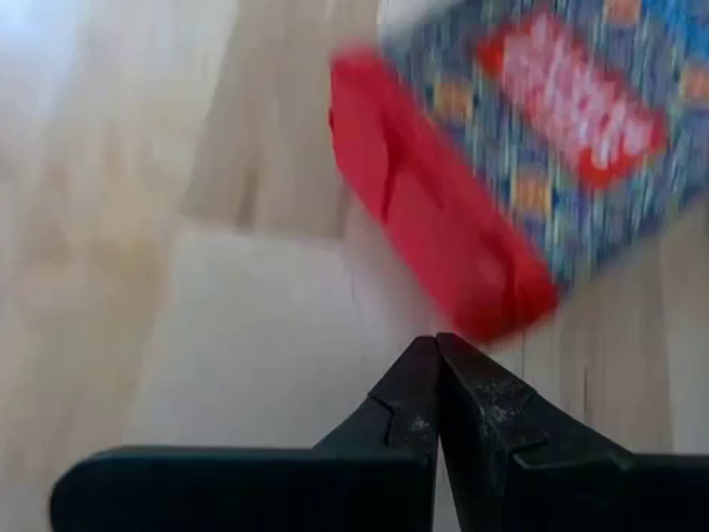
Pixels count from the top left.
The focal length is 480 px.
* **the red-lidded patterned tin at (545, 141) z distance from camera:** 3.4in
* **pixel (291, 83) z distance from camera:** 5.7in
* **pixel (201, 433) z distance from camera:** 4.5in
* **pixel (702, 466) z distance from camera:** 1.3in
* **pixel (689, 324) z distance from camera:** 4.8in
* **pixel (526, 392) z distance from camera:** 2.8in
